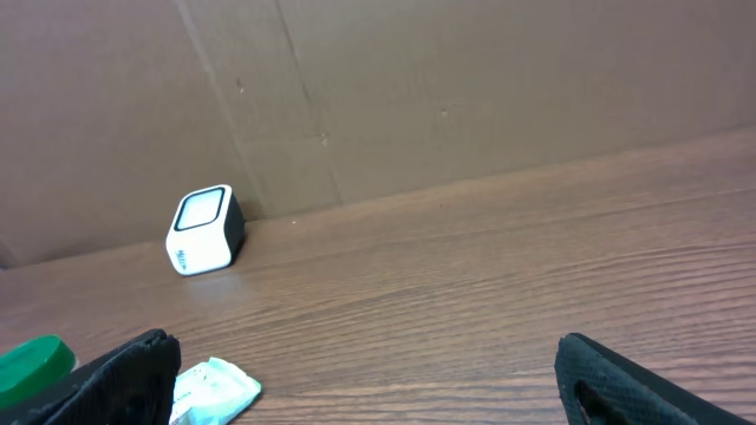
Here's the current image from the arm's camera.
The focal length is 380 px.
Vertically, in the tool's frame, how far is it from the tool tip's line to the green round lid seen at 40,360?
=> Go 171 millimetres down.
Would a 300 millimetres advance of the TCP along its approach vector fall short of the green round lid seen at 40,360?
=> No
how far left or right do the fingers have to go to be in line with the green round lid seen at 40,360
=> For the green round lid seen at 40,360: 276 millimetres to the left.
